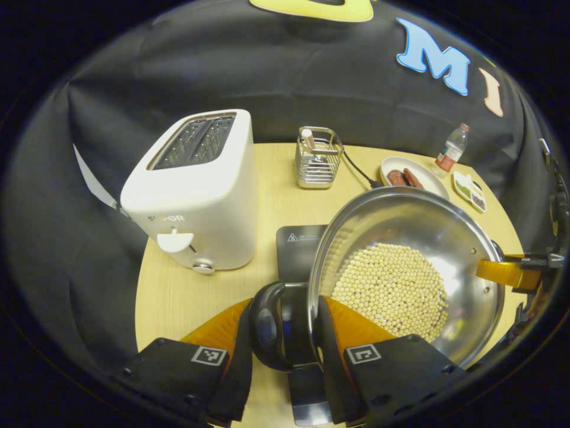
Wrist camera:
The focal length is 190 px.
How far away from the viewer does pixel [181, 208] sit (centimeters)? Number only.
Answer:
13.5
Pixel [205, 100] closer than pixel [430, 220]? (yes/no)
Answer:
No.
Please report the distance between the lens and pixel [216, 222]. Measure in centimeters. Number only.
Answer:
15.8
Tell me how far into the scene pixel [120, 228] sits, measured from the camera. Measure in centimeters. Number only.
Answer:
47.3
